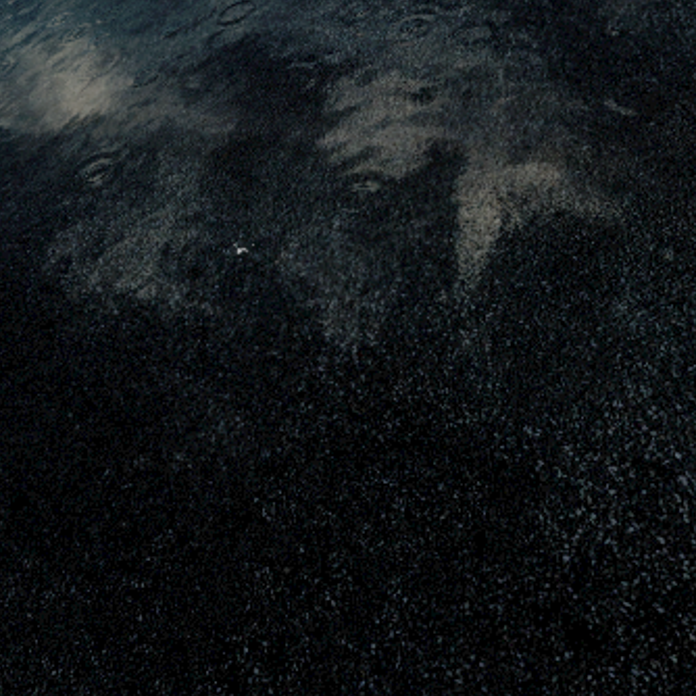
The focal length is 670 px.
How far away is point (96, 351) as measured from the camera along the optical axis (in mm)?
2417

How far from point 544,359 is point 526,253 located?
1.27 ft

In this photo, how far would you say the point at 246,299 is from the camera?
2.35 m

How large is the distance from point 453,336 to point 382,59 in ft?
5.22

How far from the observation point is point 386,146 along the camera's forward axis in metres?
2.60

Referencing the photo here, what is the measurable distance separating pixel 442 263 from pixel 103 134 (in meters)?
2.11

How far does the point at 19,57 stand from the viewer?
422 centimetres

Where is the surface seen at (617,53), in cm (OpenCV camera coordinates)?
(104, -115, 253)

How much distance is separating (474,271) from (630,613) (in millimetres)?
992

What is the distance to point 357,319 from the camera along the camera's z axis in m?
2.17

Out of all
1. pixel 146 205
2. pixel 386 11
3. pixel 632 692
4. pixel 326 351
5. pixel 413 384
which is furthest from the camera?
pixel 386 11

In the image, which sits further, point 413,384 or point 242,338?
point 242,338

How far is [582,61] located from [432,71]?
601mm

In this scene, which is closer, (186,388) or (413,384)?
(413,384)

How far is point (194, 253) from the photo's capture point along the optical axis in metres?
2.57

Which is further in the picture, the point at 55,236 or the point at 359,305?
the point at 55,236

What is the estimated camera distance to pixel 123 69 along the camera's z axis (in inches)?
144

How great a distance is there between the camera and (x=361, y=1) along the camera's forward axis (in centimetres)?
331

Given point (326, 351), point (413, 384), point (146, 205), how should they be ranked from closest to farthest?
point (413, 384) → point (326, 351) → point (146, 205)

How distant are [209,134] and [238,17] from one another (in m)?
1.10

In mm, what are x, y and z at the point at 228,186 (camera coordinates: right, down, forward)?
(-519, -697, 2743)

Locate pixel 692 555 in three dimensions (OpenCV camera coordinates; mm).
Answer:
(719, 418, 1599)

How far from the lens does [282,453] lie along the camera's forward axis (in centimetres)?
199
